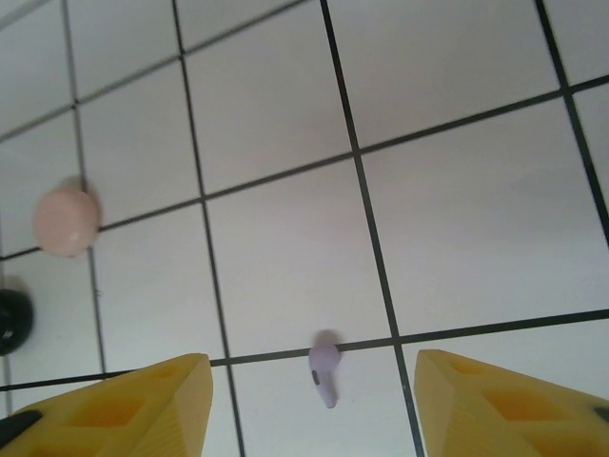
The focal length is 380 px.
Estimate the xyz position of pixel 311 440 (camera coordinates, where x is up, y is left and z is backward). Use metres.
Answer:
(-0.112, -0.004, -0.201)

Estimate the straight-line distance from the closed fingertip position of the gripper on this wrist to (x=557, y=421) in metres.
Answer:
0.05

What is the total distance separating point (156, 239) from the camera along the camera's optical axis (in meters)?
0.25

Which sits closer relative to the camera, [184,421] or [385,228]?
[184,421]

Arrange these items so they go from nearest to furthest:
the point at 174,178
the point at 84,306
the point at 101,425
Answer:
the point at 101,425, the point at 174,178, the point at 84,306

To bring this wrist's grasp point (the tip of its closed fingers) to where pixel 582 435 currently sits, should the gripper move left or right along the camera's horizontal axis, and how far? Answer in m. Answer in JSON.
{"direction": "right", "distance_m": 0.040}

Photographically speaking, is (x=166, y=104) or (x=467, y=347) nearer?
(x=467, y=347)

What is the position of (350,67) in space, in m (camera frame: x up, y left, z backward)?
(0.092, -0.026, -0.208)

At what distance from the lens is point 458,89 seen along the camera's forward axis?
187 millimetres

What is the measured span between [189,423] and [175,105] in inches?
8.68

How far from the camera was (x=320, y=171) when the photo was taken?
210 millimetres

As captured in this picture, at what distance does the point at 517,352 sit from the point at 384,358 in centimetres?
6.1

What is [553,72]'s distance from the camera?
17.3 cm

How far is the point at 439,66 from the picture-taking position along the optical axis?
191 mm

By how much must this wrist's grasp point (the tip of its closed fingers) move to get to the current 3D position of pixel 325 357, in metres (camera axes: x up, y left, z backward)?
(-0.030, -0.009, -0.099)

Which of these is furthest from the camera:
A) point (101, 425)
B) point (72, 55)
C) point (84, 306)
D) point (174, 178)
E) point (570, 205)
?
point (72, 55)

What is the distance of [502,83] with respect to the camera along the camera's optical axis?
0.18 metres

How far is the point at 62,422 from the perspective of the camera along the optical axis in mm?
61

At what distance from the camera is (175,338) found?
0.24 meters

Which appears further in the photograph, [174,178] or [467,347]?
[174,178]

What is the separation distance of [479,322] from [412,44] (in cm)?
14.5

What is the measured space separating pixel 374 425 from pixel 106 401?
0.15 metres

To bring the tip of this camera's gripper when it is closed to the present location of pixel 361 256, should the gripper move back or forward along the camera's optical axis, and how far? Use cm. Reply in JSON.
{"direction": "forward", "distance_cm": 10.5}

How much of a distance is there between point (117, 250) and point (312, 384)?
16.0 cm

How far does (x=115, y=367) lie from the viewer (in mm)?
251

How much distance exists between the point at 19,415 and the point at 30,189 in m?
0.29

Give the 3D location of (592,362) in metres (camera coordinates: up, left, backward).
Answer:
(-0.056, -0.124, -0.160)
